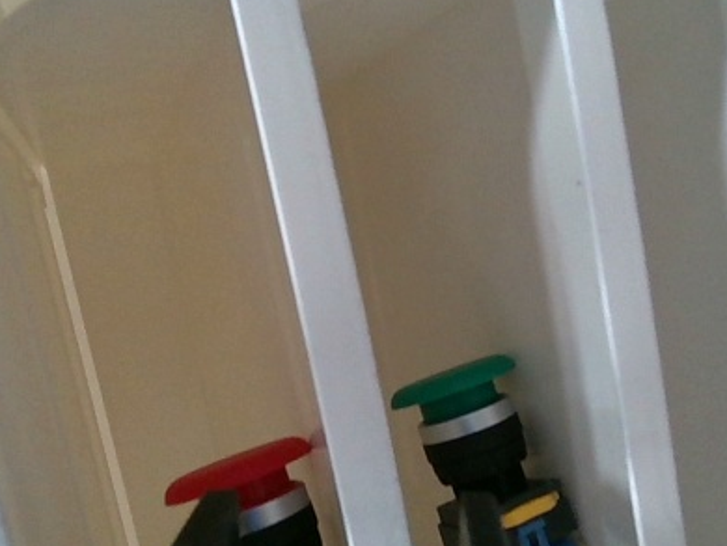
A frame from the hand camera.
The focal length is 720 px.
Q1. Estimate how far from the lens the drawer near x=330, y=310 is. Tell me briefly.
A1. 0.133 m from the camera.

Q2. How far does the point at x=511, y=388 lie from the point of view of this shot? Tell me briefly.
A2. Close to 0.207 m.

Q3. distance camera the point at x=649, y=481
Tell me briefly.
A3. Depth: 0.161 m.

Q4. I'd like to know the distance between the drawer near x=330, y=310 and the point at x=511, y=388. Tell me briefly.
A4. Around 0.093 m.

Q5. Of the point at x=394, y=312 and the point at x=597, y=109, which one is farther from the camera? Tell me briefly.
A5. That's the point at x=394, y=312.

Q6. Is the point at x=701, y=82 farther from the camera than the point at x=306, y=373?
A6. Yes.

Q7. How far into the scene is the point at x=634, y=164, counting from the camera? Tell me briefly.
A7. 0.233 m from the camera.

